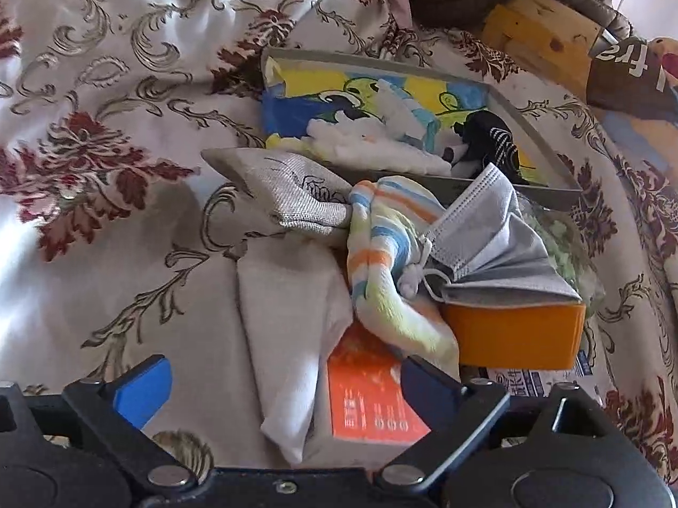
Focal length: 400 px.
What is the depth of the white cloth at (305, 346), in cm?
18.6
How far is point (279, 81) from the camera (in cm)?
42.0
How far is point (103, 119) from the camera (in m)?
0.327
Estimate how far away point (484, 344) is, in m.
0.211
